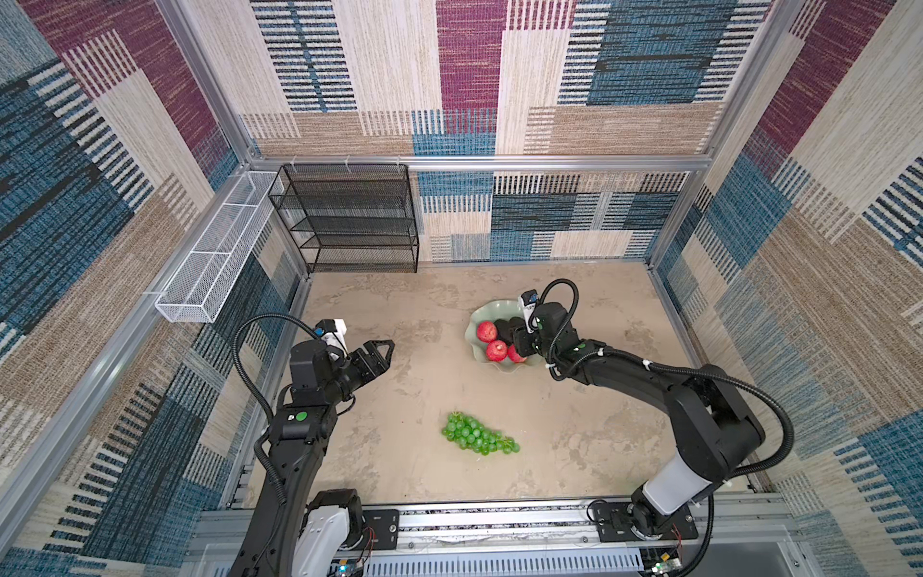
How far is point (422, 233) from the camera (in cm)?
117.3
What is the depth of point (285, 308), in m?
1.162
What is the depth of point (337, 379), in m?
0.643
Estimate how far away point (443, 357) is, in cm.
102.3
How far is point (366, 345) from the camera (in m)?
0.695
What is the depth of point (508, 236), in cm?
119.2
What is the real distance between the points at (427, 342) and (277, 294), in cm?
48.7
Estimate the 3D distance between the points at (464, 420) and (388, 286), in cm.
52.5
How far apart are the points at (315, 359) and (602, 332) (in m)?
0.848
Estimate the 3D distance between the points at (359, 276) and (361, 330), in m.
0.217
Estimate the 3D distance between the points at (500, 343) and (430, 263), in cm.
43.7
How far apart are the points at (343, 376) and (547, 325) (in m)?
0.397
